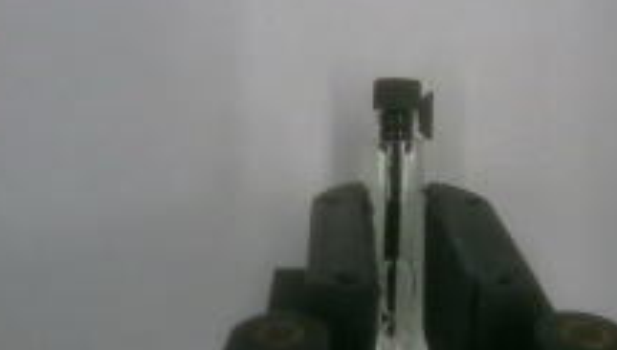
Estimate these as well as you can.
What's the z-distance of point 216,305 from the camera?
The depth of point 216,305 is 124mm.
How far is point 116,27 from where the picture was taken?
Along the camera's viewing axis, point 116,27 is 126mm out.
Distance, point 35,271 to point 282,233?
Measured point to point, point 35,271 and point 282,233 are 50mm apart.
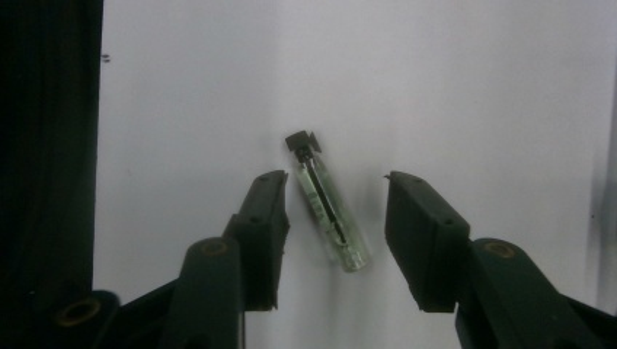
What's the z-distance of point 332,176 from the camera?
The depth of point 332,176 is 117mm.
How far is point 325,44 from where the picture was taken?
Along the camera's viewing axis, point 325,44 is 116mm out.
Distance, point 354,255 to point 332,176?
Measured point to point, point 354,255 and point 332,176 are 30mm apart.
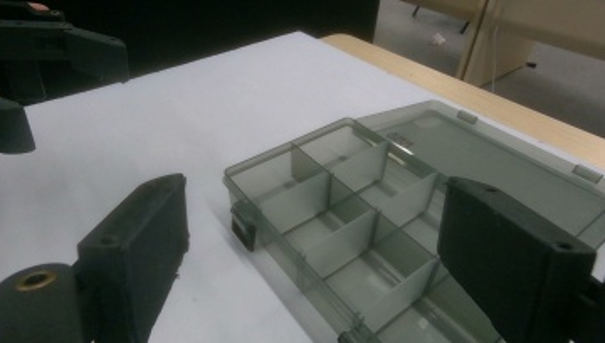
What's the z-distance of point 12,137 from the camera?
The depth of point 12,137 is 145mm.
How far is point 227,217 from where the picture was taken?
Along the camera's viewing axis, point 227,217 is 294mm out.
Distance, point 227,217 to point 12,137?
Measured point to point, point 227,217 and point 12,137 are 169mm apart.
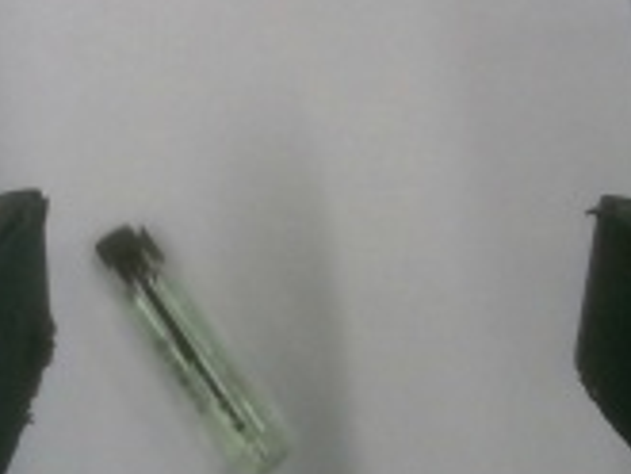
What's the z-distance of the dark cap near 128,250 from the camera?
The depth of the dark cap near 128,250 is 160mm.
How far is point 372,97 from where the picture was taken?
Along the camera's viewing axis, point 372,97 is 176mm out.
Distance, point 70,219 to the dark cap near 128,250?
Measured point to point, point 70,219 and the dark cap near 128,250 are 14mm apart.
